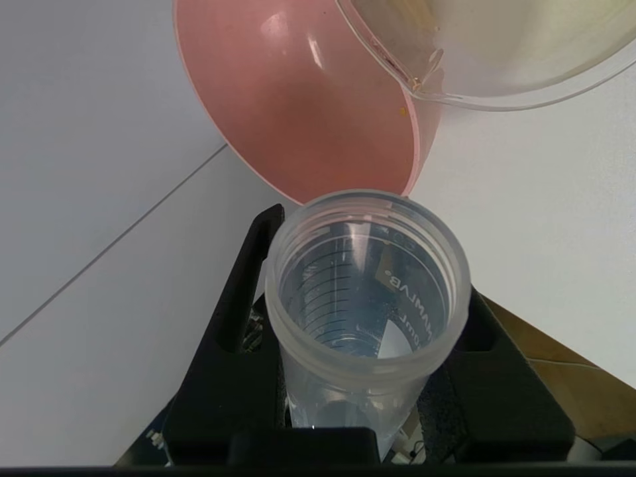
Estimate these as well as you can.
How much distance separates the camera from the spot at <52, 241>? 0.309m
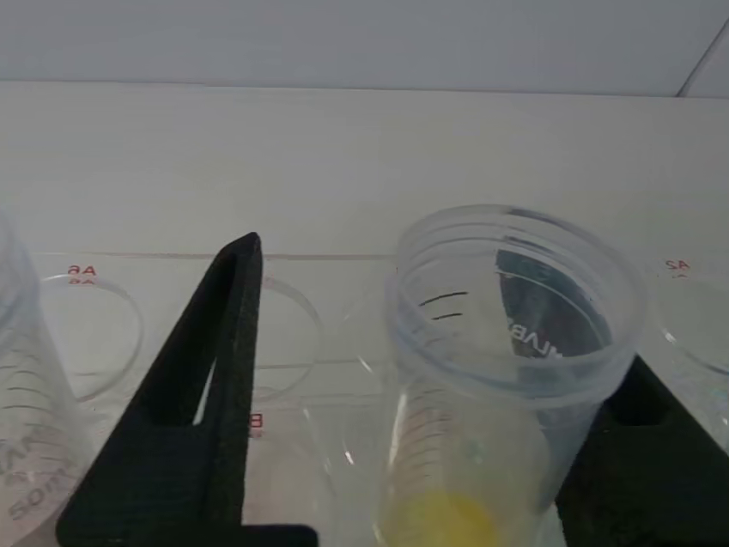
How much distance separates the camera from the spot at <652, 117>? 0.328m
